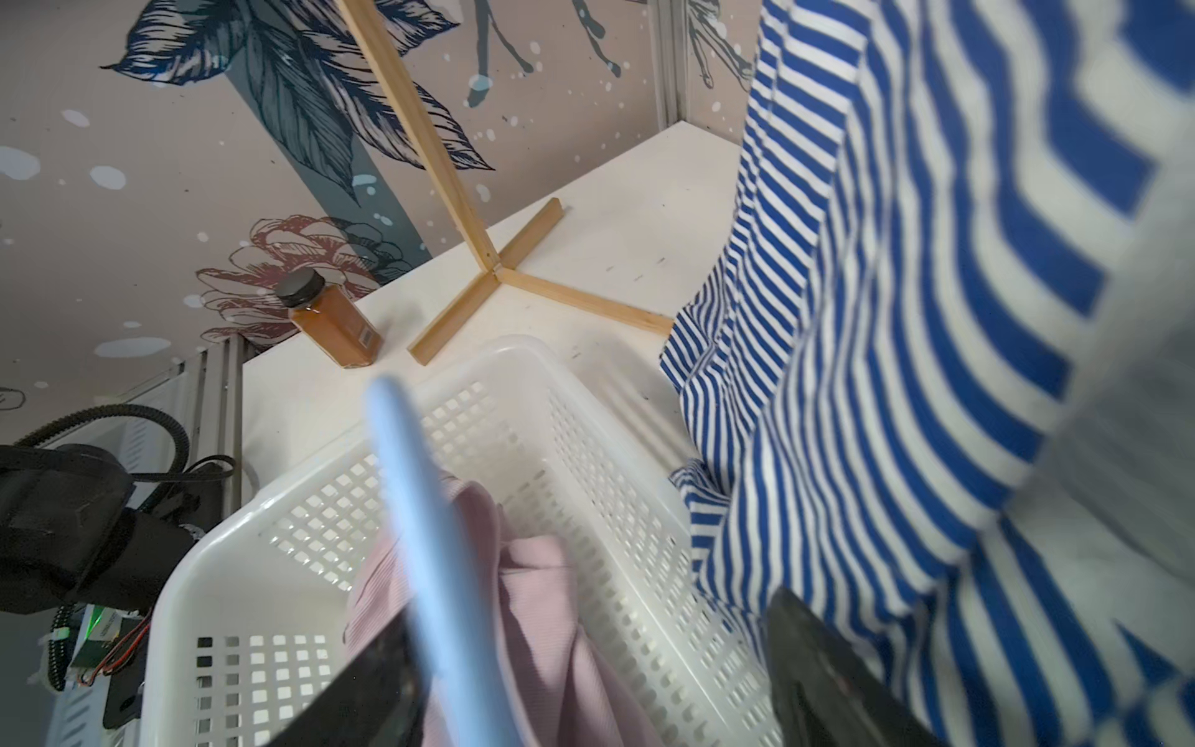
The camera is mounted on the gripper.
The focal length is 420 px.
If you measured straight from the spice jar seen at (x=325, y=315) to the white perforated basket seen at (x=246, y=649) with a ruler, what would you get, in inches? approx 11.3in
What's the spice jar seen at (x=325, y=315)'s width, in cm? Roughly 5.4cm.
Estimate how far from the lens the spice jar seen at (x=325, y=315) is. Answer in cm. Its depth is about 42.5cm.
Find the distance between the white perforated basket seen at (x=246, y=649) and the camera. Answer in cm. Somewhere near 23.3cm.
